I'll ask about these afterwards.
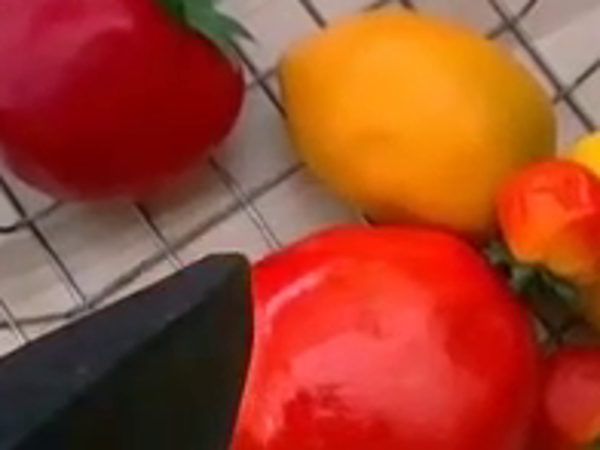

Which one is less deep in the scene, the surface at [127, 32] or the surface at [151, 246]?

Of the two, the surface at [127, 32] and the surface at [151, 246], the one nearest the camera is the surface at [127, 32].

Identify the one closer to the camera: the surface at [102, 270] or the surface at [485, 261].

Of the surface at [102, 270] and the surface at [485, 261], the camera is closer to the surface at [485, 261].

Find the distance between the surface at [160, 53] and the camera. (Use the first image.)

Along the camera's viewing axis, the surface at [160, 53] is 23.8 cm out.

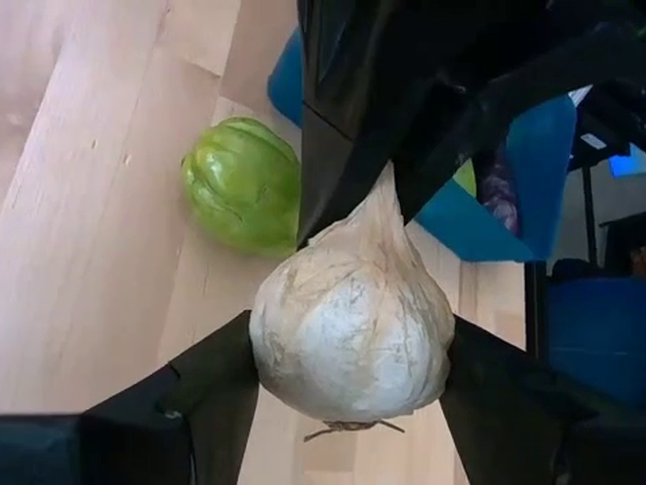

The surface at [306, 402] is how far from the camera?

Measured from the camera, the surface at [306, 402] is 8.0 cm away.

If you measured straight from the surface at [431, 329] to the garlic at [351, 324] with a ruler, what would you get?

Between the surface at [431, 329] and the garlic at [351, 324], the distance is 1.7 cm.

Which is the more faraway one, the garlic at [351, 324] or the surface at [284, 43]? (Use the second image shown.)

Of the garlic at [351, 324] and the surface at [284, 43], the camera is farther from the surface at [284, 43].

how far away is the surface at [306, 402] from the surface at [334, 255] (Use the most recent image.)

A string stretched from the surface at [334, 255] to the surface at [306, 402] would measure 2.8 cm.

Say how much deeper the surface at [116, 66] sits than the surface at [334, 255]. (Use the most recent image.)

Relative to the surface at [334, 255], the surface at [116, 66] is further back by 17.1 cm.

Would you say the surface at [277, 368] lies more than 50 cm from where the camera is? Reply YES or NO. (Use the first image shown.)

NO

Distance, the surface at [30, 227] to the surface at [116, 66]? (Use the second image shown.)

Straight-line distance, the surface at [30, 227] to the surface at [116, 66]: 10.9 cm.

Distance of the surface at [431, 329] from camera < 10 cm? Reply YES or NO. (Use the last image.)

YES

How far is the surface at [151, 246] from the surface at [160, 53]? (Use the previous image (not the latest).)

The Euclidean distance from the surface at [151, 246] to the surface at [160, 53] measures 7.0 cm.

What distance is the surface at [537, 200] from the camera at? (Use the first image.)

The surface at [537, 200] sits 23.2 cm from the camera.

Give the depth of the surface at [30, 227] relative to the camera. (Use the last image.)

The picture puts the surface at [30, 227] at a depth of 21.7 cm.

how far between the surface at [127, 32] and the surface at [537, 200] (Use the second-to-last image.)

The segment joining the surface at [127, 32] and the surface at [537, 200] has a length of 10.3 cm.

